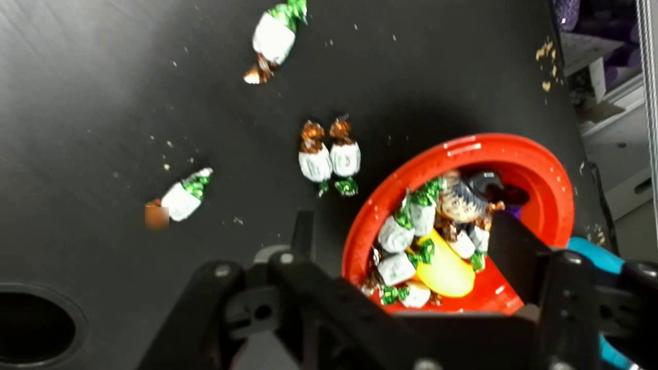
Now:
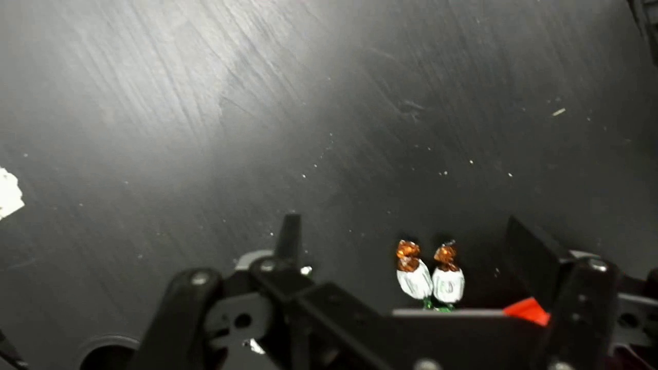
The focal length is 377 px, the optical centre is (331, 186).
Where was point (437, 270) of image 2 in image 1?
[334, 146]
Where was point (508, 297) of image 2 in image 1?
[398, 161]
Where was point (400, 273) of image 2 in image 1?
[302, 155]
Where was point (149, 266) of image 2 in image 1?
[8, 196]
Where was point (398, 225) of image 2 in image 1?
[294, 108]
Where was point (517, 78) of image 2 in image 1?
out of view
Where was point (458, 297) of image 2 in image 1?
[356, 169]
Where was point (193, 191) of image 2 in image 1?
[36, 97]
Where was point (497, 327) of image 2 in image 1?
on the gripper
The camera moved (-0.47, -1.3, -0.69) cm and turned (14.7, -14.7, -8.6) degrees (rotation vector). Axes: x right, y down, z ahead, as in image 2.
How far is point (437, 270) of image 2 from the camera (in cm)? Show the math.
Same point in image 1: (334, 146)
Lens distortion: small
Corrected for the turn = (334, 146) rotated by (-14.7, 14.7, 8.6) degrees = (432, 252)
Parallax in y = 252 - 270 = -18 px
Pixels from centre = 252 - 186 = 66 px
Depth = (focal length × move down - pixels from centre × move ahead) / parallax = (377 × (-1.3) - 66 × (-0.69)) / (-18) = (-490.1 - (-45.54)) / (-18) = -444.56 / (-18) = 24.7 cm
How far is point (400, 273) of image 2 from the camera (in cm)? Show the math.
Same point in image 1: (302, 155)
Lens distortion: small
Corrected for the turn = (302, 155) rotated by (-14.7, 14.7, 8.6) degrees = (398, 256)
Parallax in y = 256 - 273 = -17 px
Pixels from centre = 256 - 186 = 70 px
Depth = (focal length × move down - pixels from centre × move ahead) / parallax = (377 × (-1.3) - 70 × (-0.69)) / (-17) = (-490.1 - (-48.3)) / (-17) = -441.8 / (-17) = 26.0 cm
